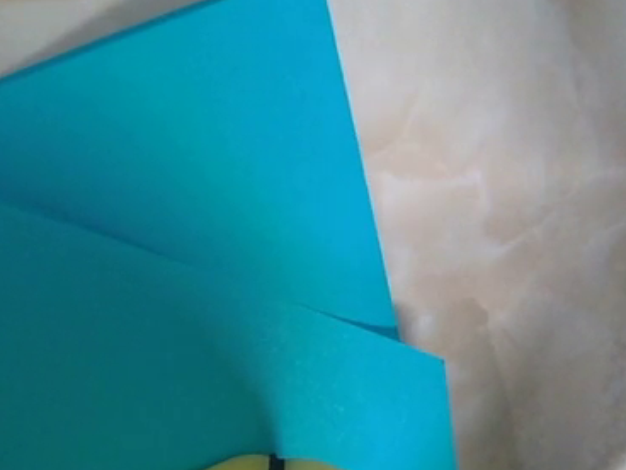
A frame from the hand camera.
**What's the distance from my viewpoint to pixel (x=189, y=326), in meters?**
About 0.079 meters.

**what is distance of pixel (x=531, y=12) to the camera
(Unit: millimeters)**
About 119 millimeters.

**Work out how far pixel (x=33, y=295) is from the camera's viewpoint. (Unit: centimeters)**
About 6.6 centimeters.

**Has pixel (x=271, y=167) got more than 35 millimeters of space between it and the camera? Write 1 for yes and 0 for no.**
1

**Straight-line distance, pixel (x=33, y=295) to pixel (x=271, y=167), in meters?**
About 0.032 meters.

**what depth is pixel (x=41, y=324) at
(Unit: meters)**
About 0.067 meters.

